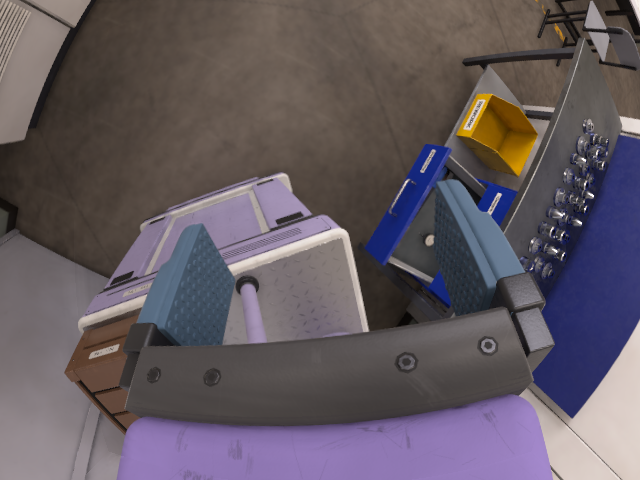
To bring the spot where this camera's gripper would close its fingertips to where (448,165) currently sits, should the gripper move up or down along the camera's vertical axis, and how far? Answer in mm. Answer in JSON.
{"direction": "up", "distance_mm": 300}

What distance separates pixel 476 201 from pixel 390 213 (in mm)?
508

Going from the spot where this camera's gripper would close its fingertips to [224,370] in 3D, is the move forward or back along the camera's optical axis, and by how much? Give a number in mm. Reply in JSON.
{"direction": "back", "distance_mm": 66}

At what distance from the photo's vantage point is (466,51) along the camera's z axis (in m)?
1.563

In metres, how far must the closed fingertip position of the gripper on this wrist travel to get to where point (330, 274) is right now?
0.583

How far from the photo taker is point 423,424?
4.9 cm

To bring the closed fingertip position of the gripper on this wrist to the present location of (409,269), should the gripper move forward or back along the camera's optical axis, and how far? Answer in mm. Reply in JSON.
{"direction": "forward", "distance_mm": 1078}

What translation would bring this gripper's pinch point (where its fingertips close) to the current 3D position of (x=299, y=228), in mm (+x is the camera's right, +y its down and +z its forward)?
(-49, -26, 603)

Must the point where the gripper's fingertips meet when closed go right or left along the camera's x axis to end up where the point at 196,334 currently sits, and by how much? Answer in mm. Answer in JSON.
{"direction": "left", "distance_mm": 46}

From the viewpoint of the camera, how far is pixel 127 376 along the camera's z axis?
7.5 cm

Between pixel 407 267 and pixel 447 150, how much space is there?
19.30 inches

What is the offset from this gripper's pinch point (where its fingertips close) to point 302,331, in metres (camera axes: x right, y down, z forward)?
(-0.044, 0.226, 0.613)

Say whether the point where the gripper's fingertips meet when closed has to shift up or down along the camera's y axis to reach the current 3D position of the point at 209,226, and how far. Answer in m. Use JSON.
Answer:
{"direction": "up", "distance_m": 0.044}

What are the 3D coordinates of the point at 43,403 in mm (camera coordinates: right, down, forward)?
(-897, 530, 631)

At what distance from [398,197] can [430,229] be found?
28.3 cm

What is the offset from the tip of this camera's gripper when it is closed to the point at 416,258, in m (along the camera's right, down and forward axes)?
(0.419, 0.082, 1.188)

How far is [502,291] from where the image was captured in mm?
71

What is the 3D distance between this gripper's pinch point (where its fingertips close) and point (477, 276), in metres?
0.068

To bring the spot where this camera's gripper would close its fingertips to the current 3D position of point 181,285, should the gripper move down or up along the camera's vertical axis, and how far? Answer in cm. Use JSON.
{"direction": "down", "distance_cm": 1.7}

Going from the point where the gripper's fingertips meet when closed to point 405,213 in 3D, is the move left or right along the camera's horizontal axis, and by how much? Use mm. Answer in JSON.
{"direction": "right", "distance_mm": 307}
